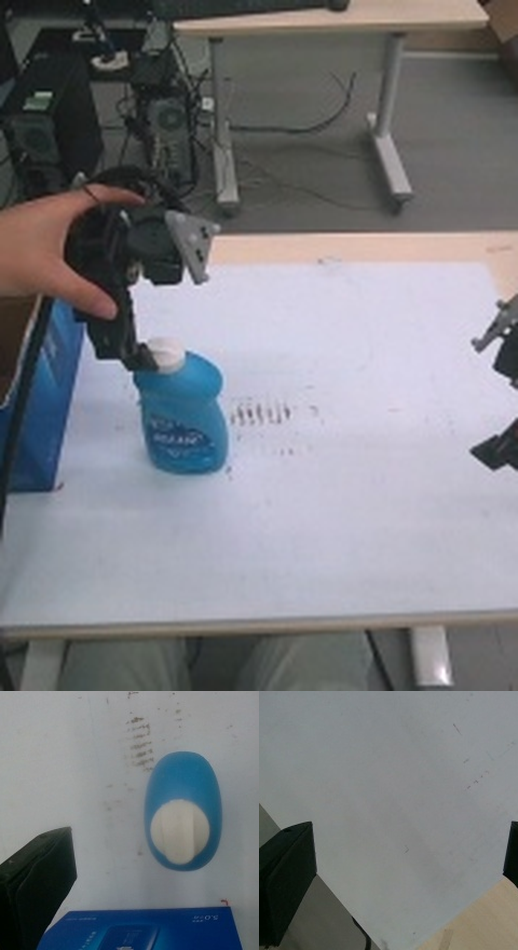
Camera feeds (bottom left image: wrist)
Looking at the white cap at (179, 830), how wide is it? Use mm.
32

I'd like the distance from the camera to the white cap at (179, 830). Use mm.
124

